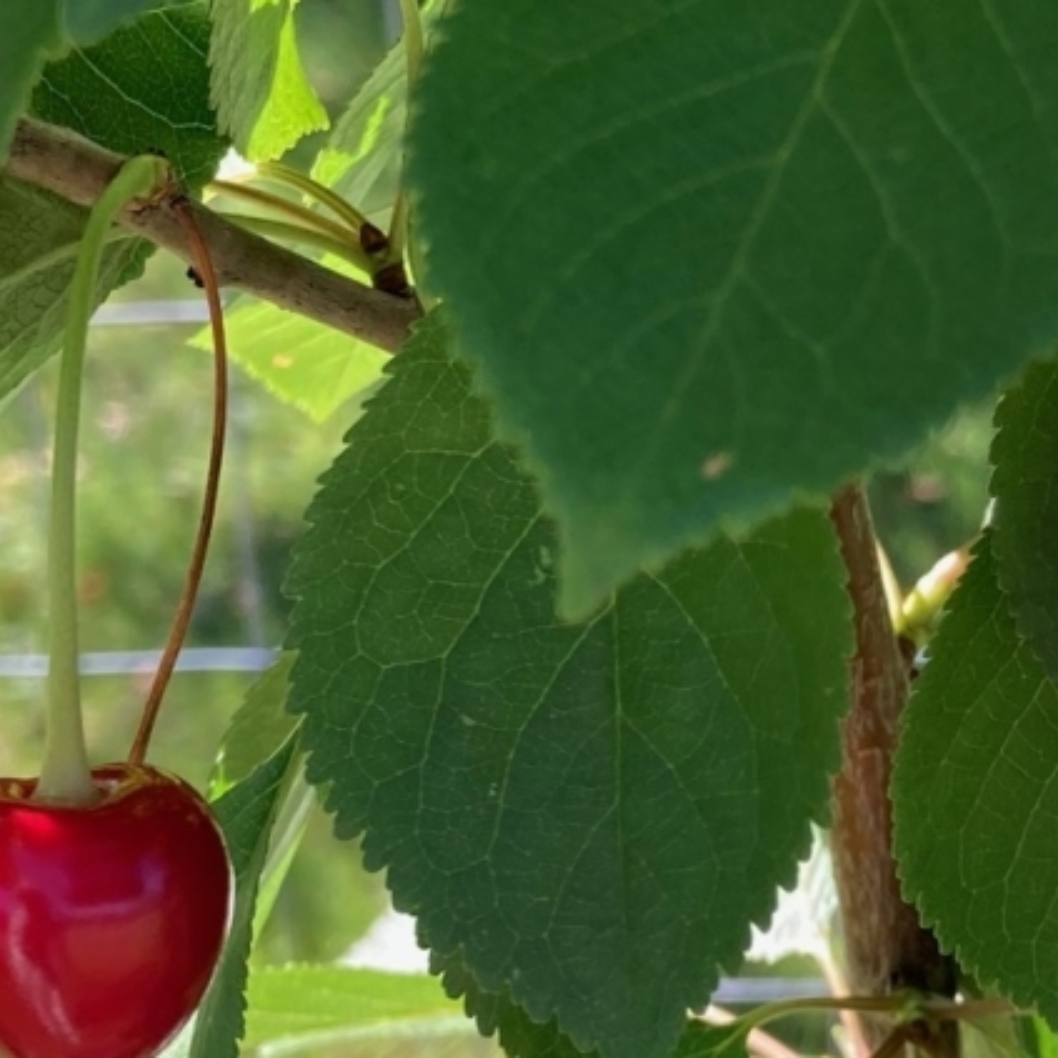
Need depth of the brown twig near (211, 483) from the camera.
Approximately 0.266 meters
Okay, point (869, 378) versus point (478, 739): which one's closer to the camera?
Point (869, 378)
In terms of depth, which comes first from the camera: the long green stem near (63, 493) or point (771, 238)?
Point (771, 238)
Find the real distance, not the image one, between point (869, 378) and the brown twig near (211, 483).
Approximately 0.094 meters
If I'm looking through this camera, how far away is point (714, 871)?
Approximately 0.245 meters
